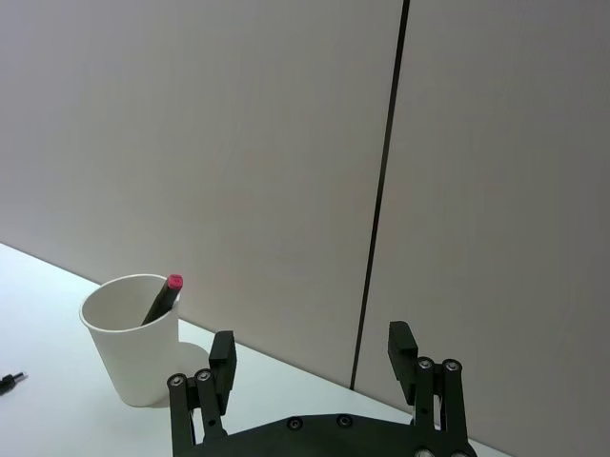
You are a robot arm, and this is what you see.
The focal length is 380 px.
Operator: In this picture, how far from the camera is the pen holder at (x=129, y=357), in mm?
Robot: 338 mm
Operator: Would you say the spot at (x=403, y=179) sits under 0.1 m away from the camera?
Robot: No
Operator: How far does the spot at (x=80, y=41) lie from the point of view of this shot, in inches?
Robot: 15.3 in
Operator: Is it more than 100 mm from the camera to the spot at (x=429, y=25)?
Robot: Yes
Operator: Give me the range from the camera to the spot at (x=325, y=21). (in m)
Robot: 0.271 m
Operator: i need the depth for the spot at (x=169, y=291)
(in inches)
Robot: 13.1 in
